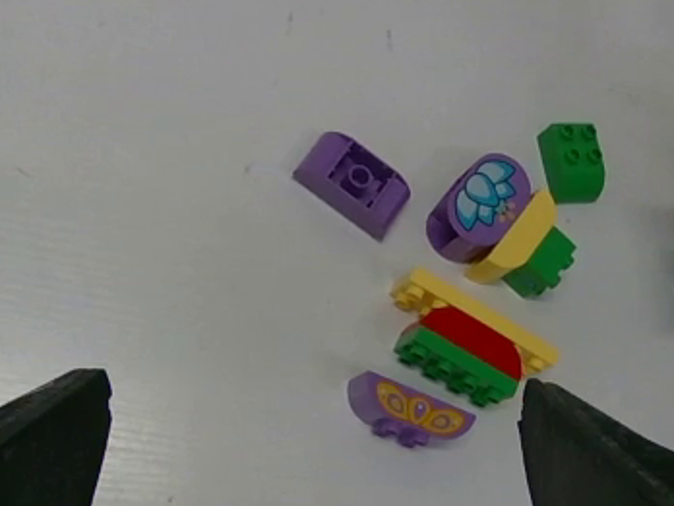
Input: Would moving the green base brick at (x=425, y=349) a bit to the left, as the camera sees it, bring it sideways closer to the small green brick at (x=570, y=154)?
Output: No.
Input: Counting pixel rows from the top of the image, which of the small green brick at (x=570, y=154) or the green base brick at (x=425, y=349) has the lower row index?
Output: The small green brick.
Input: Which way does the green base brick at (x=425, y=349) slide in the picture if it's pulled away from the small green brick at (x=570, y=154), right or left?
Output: Left.
